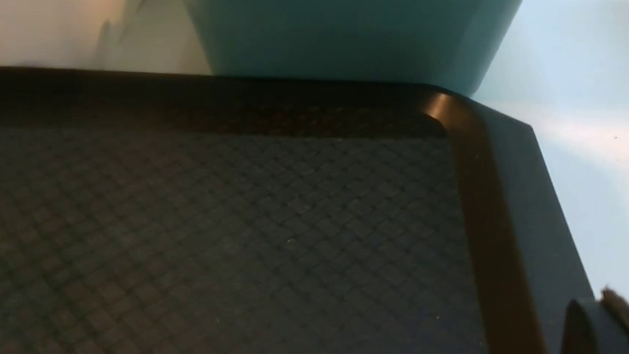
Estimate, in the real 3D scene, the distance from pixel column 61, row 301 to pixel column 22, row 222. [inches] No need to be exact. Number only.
2

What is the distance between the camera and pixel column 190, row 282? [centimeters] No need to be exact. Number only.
30

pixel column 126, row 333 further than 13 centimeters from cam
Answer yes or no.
Yes.

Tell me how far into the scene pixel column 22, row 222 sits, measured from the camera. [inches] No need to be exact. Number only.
13

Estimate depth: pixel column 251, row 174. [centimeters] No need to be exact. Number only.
35

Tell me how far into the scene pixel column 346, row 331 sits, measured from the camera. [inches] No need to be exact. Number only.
11

